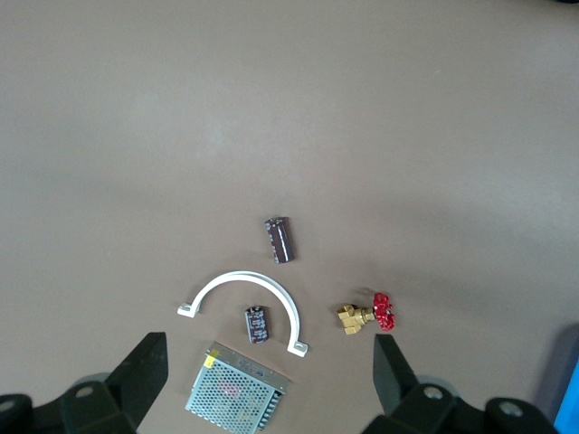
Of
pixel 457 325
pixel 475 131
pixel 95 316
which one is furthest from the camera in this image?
pixel 95 316

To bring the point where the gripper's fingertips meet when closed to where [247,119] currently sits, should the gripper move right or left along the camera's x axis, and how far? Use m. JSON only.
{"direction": "left", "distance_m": 0.053}

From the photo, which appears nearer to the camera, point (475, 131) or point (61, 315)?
point (475, 131)

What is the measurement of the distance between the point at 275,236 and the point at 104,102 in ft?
1.055

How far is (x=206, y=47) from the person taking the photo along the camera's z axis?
1.587 ft

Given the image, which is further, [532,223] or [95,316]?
[95,316]

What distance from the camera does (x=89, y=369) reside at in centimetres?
58.0

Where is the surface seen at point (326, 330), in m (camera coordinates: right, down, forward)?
(0.050, 0.163, 0.520)

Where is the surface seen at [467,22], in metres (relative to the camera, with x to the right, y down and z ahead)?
(0.222, -0.252, 0.440)

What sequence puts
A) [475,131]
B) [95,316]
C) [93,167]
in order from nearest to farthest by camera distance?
[475,131] → [93,167] → [95,316]

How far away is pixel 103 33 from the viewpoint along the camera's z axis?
0.499 meters

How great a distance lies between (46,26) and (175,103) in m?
0.222

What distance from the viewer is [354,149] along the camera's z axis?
47.9cm

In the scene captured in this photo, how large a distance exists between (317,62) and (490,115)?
0.237 metres

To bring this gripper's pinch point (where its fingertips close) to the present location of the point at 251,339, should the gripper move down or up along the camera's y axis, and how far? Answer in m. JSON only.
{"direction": "down", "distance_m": 0.111}

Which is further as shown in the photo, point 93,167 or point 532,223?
point 93,167

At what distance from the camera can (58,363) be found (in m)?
0.586

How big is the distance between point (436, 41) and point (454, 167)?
6.48 inches

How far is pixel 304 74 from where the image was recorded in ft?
1.552

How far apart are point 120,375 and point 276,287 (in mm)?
389

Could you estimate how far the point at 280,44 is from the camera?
47.1 cm

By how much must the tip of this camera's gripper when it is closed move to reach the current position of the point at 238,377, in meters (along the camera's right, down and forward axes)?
(-0.068, 0.167, 0.345)

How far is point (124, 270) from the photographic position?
547 millimetres

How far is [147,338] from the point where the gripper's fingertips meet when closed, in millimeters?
55

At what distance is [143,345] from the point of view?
13.6cm

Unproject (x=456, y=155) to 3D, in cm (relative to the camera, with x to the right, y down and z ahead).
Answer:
(21.8, -8.6, 46.4)

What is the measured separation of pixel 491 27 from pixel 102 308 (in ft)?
2.259
